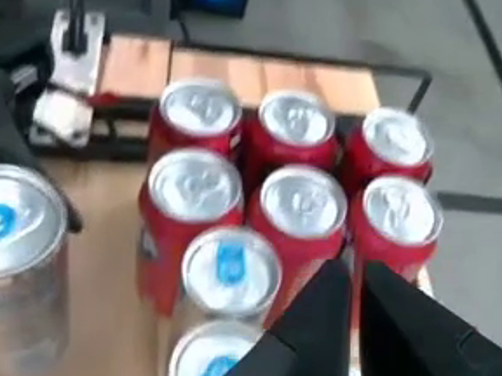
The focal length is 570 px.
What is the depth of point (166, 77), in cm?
63.0
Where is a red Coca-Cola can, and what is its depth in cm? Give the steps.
Pixel: (387, 150)
Endpoints: (345, 156), (430, 139)
Apparent size = √((430 − 345)² + (156 − 139)²) = 87 px
True size ≈ 6.5 cm
Depth = focal length × true size / apparent size = 570 × 6.5 / 87 = 42.6 cm
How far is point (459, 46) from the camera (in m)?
2.365
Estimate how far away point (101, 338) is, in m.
0.440
